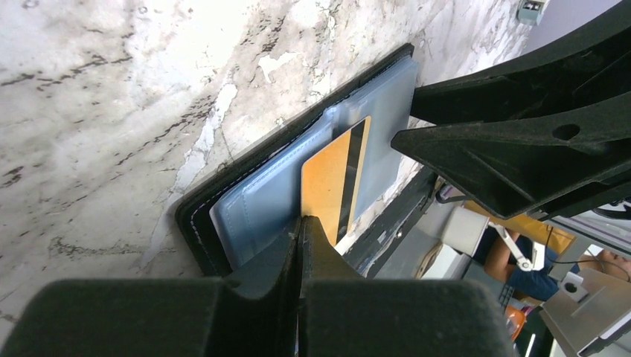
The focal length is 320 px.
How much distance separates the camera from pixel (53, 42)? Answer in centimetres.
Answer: 6.1 centimetres
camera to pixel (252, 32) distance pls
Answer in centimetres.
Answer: 9.6 centimetres
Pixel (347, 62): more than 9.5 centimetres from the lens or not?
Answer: yes
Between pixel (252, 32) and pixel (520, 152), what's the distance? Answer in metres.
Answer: 0.140 metres
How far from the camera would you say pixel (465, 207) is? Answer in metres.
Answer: 0.825 metres
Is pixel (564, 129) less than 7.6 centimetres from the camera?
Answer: no
